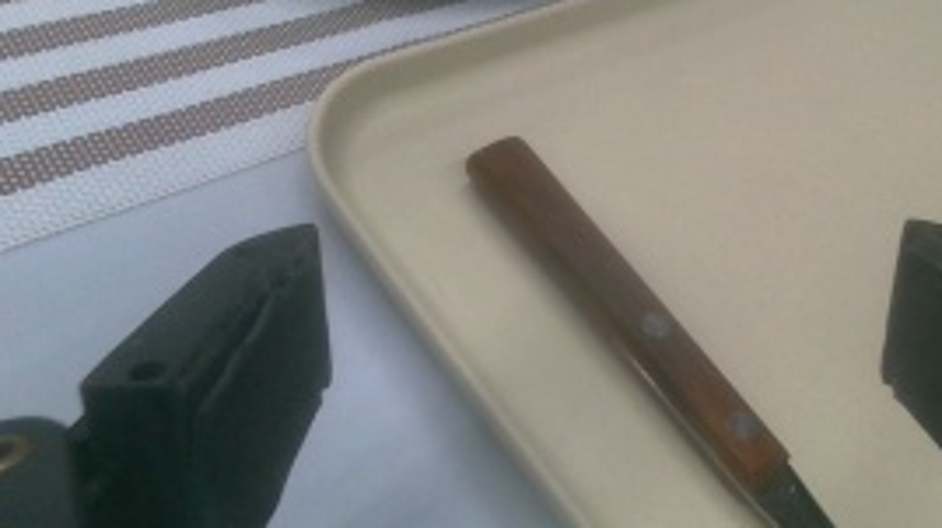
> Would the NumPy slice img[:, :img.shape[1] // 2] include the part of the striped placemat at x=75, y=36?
yes
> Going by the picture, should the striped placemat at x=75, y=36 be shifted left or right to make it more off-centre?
left
